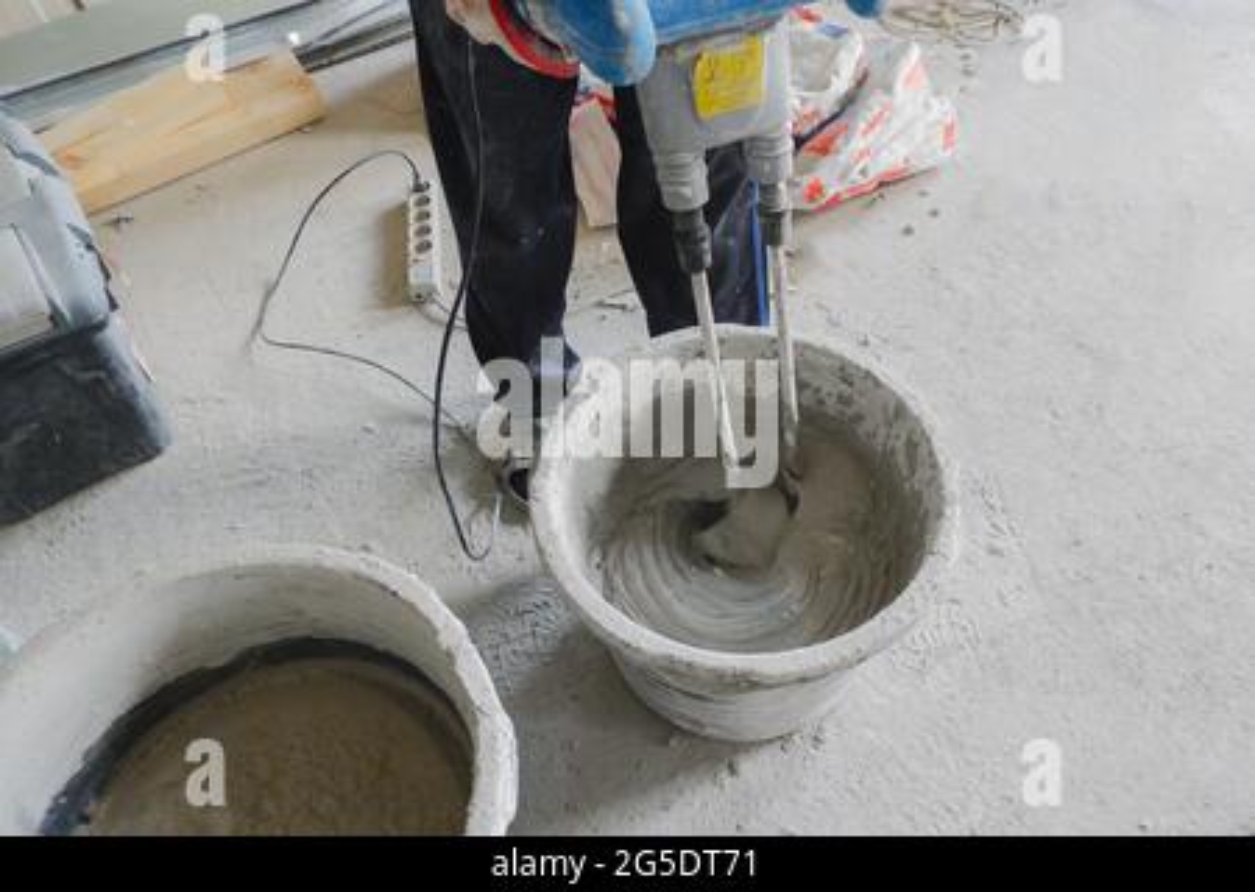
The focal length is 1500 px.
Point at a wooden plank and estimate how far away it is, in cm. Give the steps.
Location: (179, 126)
Endpoints: (62, 165), (313, 85)
Apparent size = sqrt((313 - 62)**2 + (165 - 85)**2) = 263 px
Actual size ~ 44.0 cm
Depth = focal length * actual size / apparent size = 1500 * 44.0 / 263 = 251.0 cm
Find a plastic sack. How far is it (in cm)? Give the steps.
Location: (877, 135)
Endpoints: (799, 207), (930, 85)
Apparent size = sqrt((930 - 799)**2 + (207 - 85)**2) = 179 px
Actual size ~ 27.8 cm
Depth = focal length * actual size / apparent size = 1500 * 27.8 / 179 = 233.0 cm
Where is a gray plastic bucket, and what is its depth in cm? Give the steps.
Location: (746, 673)
Endpoints: (584, 617), (946, 461)
Apparent size = sqrt((946 - 584)**2 + (617 - 461)**2) = 394 px
Actual size ~ 41.7 cm
Depth = focal length * actual size / apparent size = 1500 * 41.7 / 394 = 158.8 cm
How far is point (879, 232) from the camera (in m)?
2.319
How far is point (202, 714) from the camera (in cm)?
160.7
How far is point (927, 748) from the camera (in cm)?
174.8
